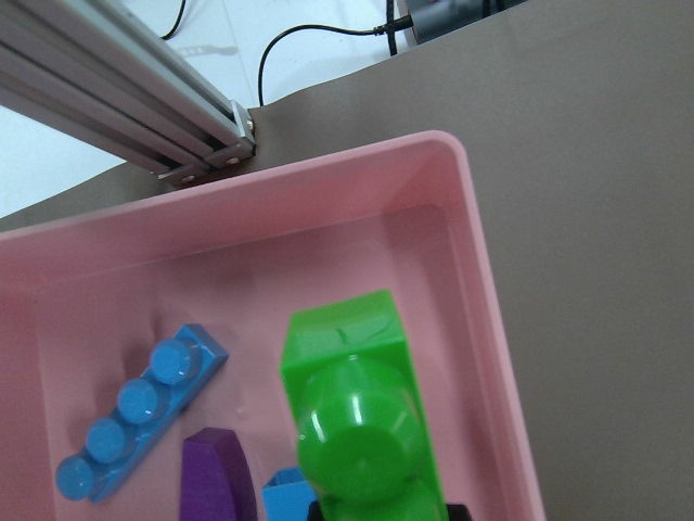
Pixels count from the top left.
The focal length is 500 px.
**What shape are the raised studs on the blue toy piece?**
Round, like short cylinders

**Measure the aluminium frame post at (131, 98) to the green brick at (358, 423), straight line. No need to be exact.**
The distance is about 197 millimeters.

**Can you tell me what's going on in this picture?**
A green toy block is held up close to the camera above a pink bin containing blue and purple blocks, with a metal post and a black cable nearby.

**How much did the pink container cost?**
I can't tell its price from the photo.

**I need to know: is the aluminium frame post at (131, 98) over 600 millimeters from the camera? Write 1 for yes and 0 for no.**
0

